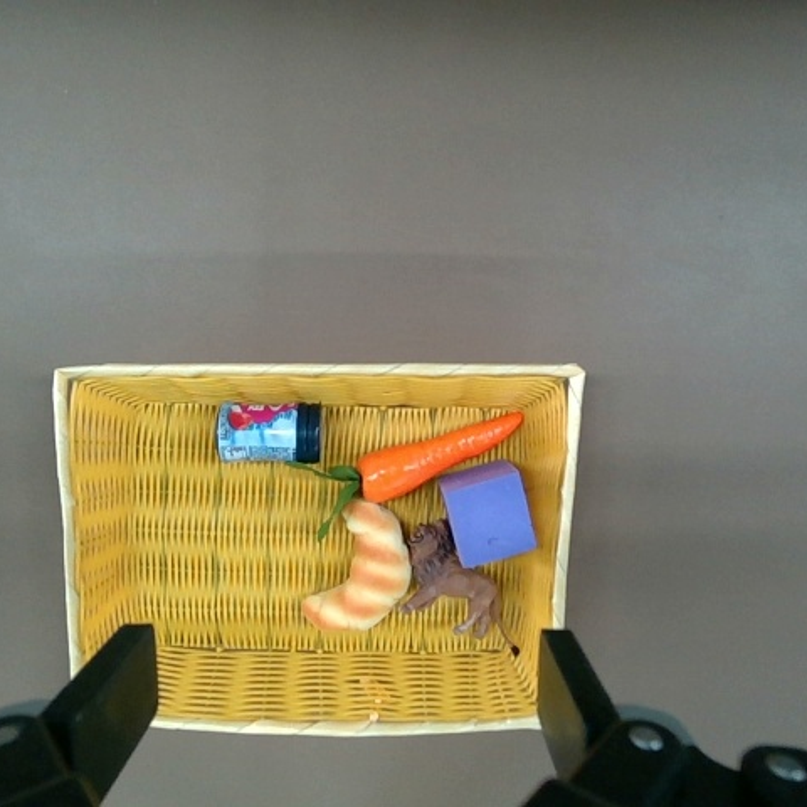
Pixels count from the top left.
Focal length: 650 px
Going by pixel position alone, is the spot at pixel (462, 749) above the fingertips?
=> no
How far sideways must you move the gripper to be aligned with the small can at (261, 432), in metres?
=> 0.090 left
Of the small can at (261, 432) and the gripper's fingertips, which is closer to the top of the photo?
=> the small can at (261, 432)
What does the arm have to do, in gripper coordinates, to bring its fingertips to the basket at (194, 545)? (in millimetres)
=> 159 left, 104 down, 383 forward
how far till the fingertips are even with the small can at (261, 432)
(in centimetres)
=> 33.7
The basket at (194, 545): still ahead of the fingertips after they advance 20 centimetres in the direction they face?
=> yes
